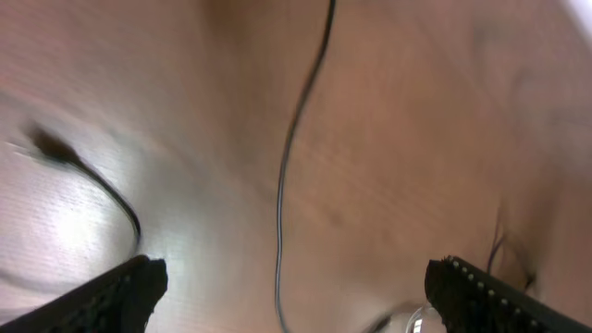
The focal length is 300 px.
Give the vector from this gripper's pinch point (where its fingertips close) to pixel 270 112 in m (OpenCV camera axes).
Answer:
(-0.024, -0.082, 0.173)

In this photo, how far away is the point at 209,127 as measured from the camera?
0.835ft

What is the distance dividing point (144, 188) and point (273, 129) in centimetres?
12.1

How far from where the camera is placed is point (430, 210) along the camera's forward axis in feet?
1.261

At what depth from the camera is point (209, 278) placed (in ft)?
1.009

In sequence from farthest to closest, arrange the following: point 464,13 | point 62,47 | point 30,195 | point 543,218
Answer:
1. point 543,218
2. point 464,13
3. point 30,195
4. point 62,47

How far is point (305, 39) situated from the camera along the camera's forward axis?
0.257 metres

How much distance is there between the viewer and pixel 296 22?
0.249m

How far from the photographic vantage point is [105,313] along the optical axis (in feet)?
0.243

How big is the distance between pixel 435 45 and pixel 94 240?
36.6 cm

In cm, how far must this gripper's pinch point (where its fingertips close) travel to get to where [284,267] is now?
25.4

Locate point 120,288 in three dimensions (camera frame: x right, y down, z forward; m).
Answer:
(-0.047, 0.032, 0.079)

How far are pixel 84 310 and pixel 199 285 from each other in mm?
262

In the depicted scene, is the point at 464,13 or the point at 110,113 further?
the point at 464,13

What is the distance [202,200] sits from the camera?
0.902 ft

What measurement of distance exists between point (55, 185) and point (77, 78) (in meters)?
0.085

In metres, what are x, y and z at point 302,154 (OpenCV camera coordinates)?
(0.005, -0.013, 0.294)

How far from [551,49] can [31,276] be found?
58.7 cm

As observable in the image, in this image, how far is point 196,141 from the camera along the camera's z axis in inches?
10.04

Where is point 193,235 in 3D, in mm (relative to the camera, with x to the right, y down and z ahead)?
(-99, 65, 285)

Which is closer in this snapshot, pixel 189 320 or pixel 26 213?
pixel 26 213

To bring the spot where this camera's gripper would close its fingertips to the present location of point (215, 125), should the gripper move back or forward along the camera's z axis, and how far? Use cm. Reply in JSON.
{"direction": "forward", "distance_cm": 16.0}

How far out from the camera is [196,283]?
0.998ft

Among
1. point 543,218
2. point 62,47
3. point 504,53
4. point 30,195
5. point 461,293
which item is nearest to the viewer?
point 461,293

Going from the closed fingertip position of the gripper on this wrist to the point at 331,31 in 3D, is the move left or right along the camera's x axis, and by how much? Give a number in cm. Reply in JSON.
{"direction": "right", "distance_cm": 3.0}

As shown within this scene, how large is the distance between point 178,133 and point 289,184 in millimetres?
114

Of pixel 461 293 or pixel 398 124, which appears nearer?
pixel 461 293
